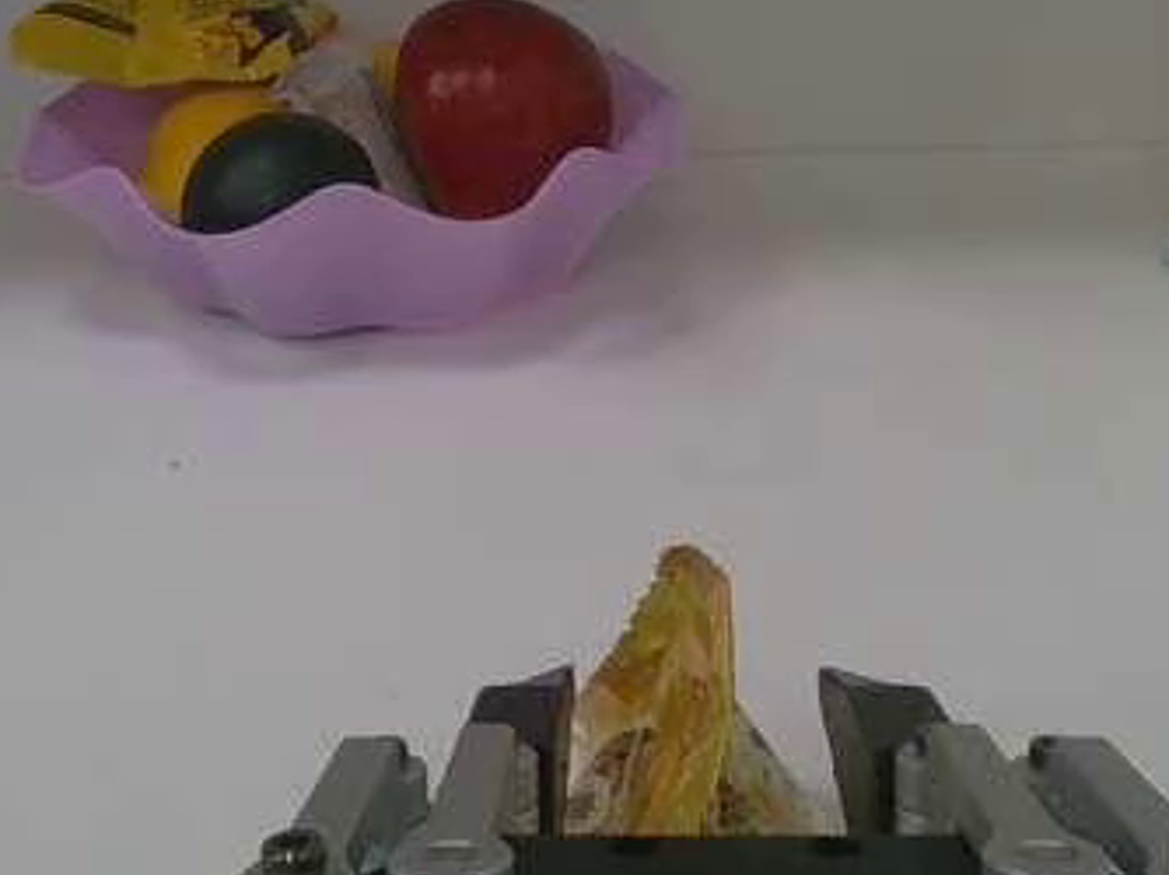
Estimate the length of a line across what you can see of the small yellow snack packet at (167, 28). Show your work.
True size: about 10.1 cm
Edges: (15, 28), (330, 28)
Size in pixels = 330 - 15 = 315 px
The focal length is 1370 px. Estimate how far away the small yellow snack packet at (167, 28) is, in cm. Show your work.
Distance = focal length * true size / size in pixels = 1370 * 10.1 / 315 = 43.9 cm
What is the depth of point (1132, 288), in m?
0.464
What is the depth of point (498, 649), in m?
0.286
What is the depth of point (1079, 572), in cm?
31.2
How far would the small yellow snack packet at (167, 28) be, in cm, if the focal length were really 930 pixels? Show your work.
Distance = focal length * true size / size in pixels = 930 * 10.1 / 315 = 29.8 cm
